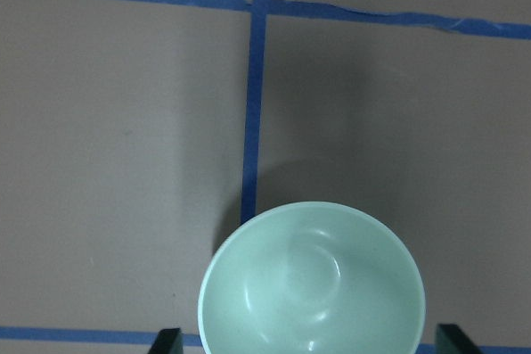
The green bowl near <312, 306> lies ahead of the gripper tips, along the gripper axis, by 13.2 centimeters.
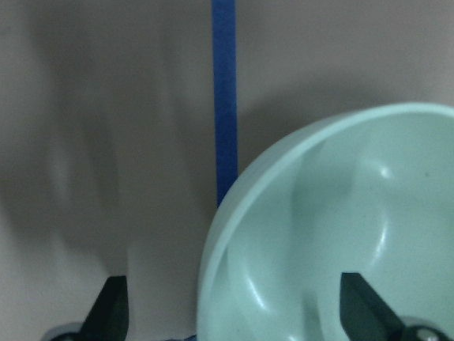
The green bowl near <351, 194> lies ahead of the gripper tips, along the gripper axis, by 1.5 centimeters.
